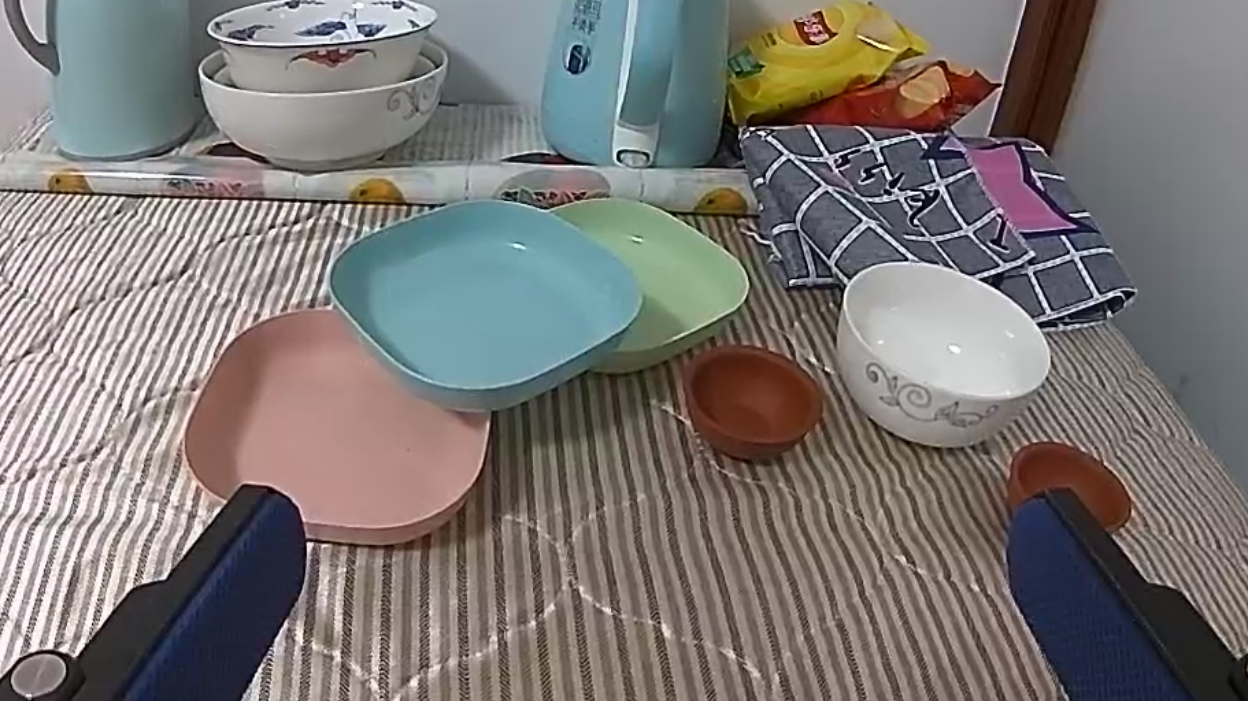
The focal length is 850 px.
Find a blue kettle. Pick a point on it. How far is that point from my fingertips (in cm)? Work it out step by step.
Where the fingertips would meet: at (657, 475), depth ≈ 13.1 cm
Blue kettle: at (639, 45), depth ≈ 53.2 cm
Forward = object depth - fingertip depth = 53.2 - 13.1 = 40.1 cm
Right of the fingertips ≈ -1.3 cm
Down from the fingertips ≈ -17.0 cm
Total distance = √(forward² + right² + down²) = √(40.1² + (-1.3)² + (-17.0)²) = 43.6 cm
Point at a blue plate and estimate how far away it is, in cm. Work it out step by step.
Position in the image: (485, 306)
Edge pixels: (372, 351), (600, 246)
Size in the image = √((600 - 372)² + (351 - 246)²) = 251 px
True size ≈ 13.0 cm
Distance from the camera = focal length × true size / size in the image = 850 × 13.0 / 251 = 44.0 cm
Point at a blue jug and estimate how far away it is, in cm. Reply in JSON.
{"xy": [121, 33], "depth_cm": 51.8}
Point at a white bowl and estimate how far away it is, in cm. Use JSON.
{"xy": [965, 337], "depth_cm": 47.2}
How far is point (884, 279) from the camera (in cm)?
47.7
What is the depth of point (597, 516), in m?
0.37
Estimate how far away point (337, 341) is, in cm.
41.6
